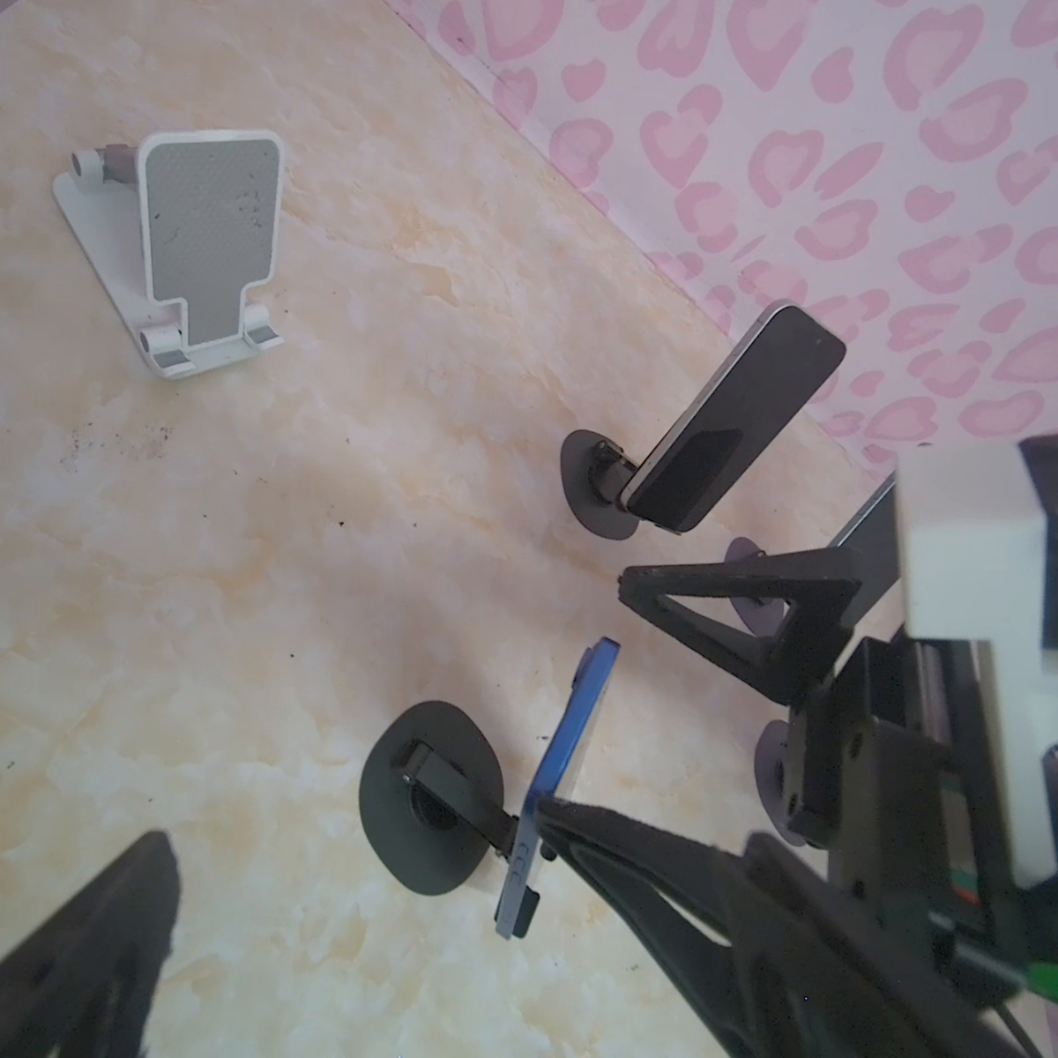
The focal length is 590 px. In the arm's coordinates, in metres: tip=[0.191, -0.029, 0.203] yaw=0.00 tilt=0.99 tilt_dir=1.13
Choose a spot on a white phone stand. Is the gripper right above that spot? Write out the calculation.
White phone stand: at (170, 207)
Where the gripper would land: (185, 824)
Offset right in the image ≈ -0.055 m
Offset up in the image ≈ 0.217 m
Image right, in the arm's axes = (cos(yaw), sin(yaw)) = (cos(0.00), sin(0.00)) = (1.000, 0.000)
Image up, in the arm's axes = (-sin(yaw), cos(yaw)) = (0.000, 1.000)
Move = offset right × image right + offset up × image up = -0.055 × (1.000, 0.000) + 0.217 × (0.000, 1.000) = (-0.055, 0.217) m
Goal = tip + move = (0.191, -0.029) + (-0.055, 0.217) = (0.136, 0.188) m
Length of the move = √((-0.055)² + 0.217²) = 0.224 m
Lined up (within 0.02 m)? 0.224 ≥ 0.02, so no
